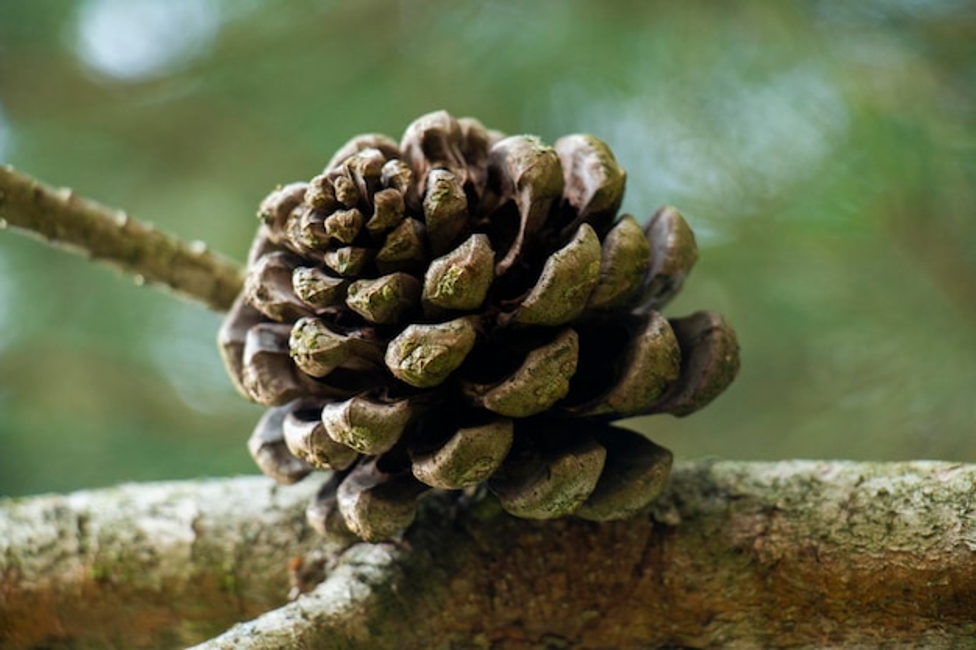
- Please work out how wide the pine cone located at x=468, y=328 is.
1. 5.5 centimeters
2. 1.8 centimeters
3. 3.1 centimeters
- 1.
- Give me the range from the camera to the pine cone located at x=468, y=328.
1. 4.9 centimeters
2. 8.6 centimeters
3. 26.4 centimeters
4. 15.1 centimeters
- 4.
